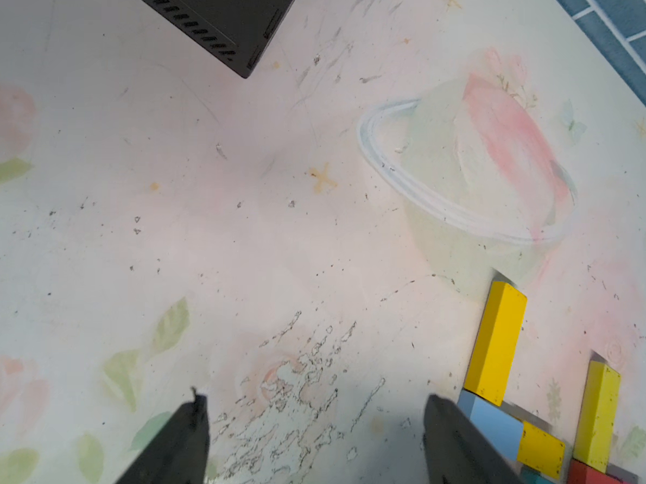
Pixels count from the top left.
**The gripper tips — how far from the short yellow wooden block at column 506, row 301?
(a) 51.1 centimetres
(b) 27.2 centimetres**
b

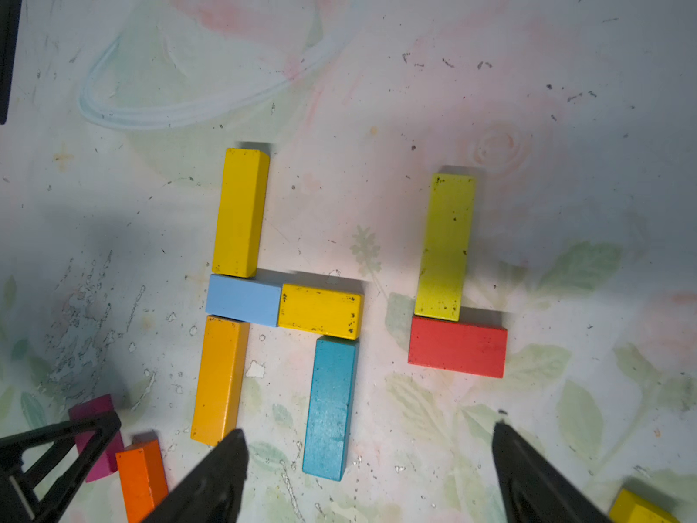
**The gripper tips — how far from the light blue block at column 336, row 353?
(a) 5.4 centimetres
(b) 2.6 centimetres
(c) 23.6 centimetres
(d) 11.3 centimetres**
d

